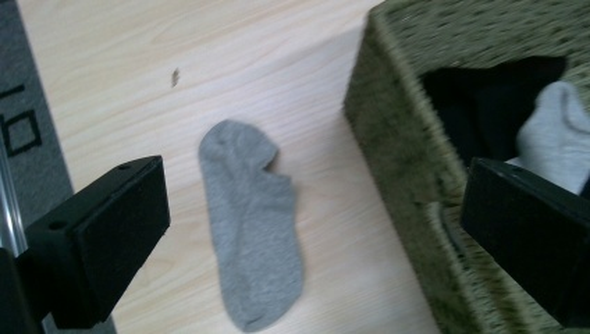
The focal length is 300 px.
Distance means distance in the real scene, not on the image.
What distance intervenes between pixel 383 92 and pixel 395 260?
5.52 inches

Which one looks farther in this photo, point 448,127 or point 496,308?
point 448,127

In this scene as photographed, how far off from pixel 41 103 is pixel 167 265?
103.4cm

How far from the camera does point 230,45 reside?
0.259 metres

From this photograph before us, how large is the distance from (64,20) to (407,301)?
37.6 centimetres

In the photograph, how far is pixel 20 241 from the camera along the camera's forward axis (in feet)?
2.924

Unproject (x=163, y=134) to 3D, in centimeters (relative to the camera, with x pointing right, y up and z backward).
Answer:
(-11.0, 2.8, -25.2)

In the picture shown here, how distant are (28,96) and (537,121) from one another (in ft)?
4.169

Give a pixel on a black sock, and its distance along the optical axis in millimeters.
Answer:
(479, 105), 206 millimeters

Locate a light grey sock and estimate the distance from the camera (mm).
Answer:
[553,137], 189 mm

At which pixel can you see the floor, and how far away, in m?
[28, 125], 0.938 m

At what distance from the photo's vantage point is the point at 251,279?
0.235 m

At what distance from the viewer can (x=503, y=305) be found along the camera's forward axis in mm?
128

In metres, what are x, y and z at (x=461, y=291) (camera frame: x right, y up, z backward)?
(0.088, -0.066, -0.159)

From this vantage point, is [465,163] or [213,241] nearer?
[465,163]

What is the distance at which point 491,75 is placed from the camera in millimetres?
221

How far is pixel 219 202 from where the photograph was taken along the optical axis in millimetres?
242

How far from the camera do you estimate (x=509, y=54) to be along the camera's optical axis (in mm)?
243

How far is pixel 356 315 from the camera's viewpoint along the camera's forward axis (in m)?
0.229

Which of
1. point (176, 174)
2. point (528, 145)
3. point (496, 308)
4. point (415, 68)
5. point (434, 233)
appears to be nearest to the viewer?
point (496, 308)

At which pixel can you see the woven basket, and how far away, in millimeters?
(395,160), 175 millimeters
